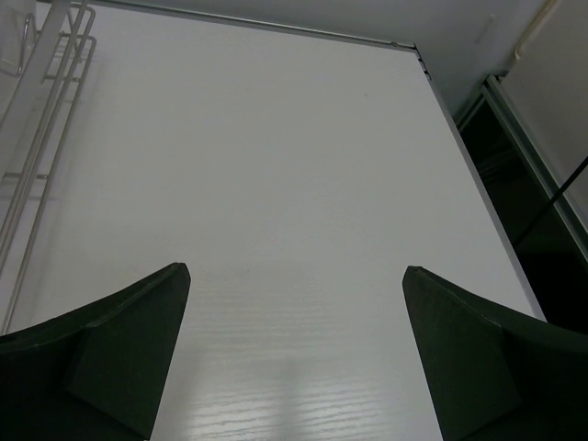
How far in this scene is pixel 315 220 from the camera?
311 mm

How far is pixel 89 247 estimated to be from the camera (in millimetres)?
254

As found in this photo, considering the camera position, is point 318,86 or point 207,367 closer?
point 207,367

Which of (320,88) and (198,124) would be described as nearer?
(198,124)

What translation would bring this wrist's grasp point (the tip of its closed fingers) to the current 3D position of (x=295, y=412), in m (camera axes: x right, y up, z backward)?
(-0.001, -0.097, -0.078)

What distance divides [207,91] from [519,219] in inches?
19.53

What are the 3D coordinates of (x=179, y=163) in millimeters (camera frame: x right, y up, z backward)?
(-105, 54, -313)

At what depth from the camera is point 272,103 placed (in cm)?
38.3

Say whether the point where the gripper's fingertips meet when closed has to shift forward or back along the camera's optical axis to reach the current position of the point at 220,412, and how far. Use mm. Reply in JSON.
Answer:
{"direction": "forward", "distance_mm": 69}

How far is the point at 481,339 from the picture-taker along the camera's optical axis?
88 mm

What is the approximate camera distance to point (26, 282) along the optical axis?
233mm

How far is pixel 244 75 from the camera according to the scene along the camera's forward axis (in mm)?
400

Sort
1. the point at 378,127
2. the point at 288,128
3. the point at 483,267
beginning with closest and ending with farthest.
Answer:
the point at 483,267 < the point at 288,128 < the point at 378,127

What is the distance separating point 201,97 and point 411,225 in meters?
0.242

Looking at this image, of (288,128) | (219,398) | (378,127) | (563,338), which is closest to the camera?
(563,338)

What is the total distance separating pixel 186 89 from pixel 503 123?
1.677 ft

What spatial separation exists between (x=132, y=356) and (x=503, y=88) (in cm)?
71.4

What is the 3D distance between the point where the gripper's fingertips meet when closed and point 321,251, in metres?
0.148

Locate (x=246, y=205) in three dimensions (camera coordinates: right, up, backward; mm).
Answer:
(-45, 16, -304)

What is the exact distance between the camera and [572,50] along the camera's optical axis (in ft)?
1.669

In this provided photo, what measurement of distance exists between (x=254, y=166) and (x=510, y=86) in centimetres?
52.5

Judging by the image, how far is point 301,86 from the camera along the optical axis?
0.411m

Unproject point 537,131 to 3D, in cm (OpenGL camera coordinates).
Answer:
(37.0, 14.6, -55.9)

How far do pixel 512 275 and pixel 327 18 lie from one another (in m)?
0.430

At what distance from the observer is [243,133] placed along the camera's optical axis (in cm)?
34.9

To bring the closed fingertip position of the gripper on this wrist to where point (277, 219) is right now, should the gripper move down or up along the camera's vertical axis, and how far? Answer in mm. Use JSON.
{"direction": "up", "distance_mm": 26}
